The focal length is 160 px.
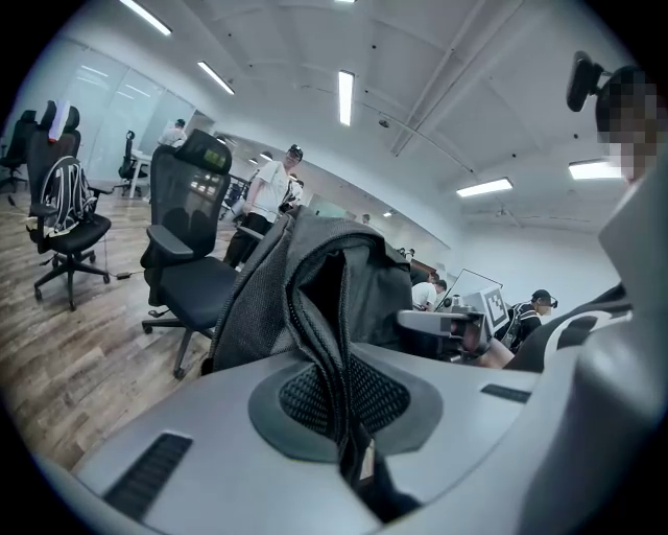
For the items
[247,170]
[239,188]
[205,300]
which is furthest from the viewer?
[247,170]

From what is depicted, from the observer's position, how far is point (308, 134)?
10.622 ft

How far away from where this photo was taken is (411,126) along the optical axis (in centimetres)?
209.8

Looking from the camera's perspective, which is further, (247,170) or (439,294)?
(247,170)

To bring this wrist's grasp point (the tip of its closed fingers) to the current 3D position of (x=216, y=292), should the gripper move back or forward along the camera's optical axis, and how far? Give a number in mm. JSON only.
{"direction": "forward", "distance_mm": 581}

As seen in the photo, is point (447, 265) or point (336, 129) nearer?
point (336, 129)

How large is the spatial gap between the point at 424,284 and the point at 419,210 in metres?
2.252

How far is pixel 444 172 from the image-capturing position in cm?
291.9

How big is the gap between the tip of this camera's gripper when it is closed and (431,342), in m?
0.177

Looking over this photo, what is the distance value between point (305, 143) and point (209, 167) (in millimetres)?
3694

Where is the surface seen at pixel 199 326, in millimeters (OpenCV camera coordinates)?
(-565, 252, 512)

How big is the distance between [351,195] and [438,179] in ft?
8.004

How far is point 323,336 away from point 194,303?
772 millimetres

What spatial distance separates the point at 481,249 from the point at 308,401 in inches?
188.47

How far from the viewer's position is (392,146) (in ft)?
10.034

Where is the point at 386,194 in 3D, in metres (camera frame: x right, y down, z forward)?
(1.276, -1.783, 3.636)

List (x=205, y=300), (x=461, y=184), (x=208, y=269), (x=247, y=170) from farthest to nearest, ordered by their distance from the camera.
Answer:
1. (x=247, y=170)
2. (x=461, y=184)
3. (x=208, y=269)
4. (x=205, y=300)

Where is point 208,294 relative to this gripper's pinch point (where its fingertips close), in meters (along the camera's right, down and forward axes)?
(-0.632, 0.084, 0.533)

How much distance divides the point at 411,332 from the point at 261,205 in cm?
183.9

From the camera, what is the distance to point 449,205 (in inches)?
139.91

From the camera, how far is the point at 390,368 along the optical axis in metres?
0.071

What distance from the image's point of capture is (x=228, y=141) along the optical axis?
3751mm

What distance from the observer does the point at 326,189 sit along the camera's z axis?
442.9cm

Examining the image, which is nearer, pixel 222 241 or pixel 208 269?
pixel 208 269

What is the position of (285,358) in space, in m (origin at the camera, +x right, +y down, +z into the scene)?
(-0.030, 0.055, 0.083)

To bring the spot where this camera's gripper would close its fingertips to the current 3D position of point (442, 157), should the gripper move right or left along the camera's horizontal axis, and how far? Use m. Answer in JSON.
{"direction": "right", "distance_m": 2.214}

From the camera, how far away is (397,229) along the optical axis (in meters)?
4.629
